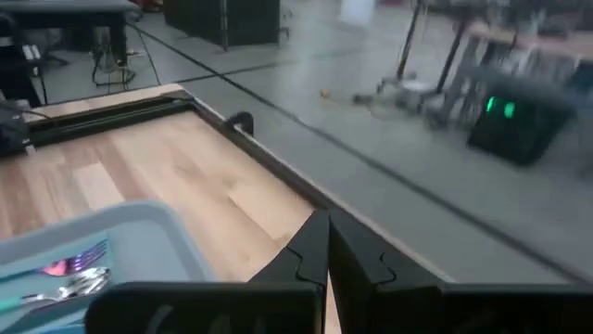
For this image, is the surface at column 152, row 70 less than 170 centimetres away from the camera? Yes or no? no
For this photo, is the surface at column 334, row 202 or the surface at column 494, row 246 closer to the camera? surface at column 334, row 202
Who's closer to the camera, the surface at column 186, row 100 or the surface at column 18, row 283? surface at column 18, row 283
